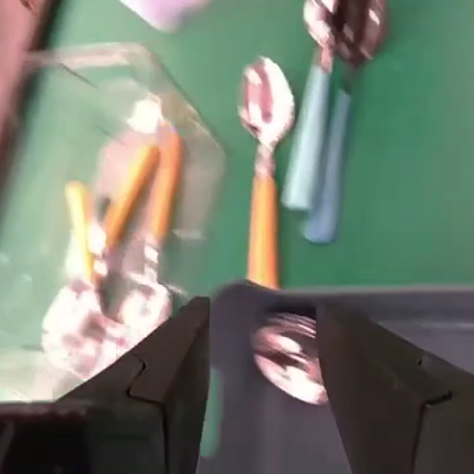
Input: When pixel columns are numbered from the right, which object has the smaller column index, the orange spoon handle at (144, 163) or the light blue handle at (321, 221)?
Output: the light blue handle
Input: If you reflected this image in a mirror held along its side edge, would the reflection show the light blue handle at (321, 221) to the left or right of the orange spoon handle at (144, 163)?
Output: left
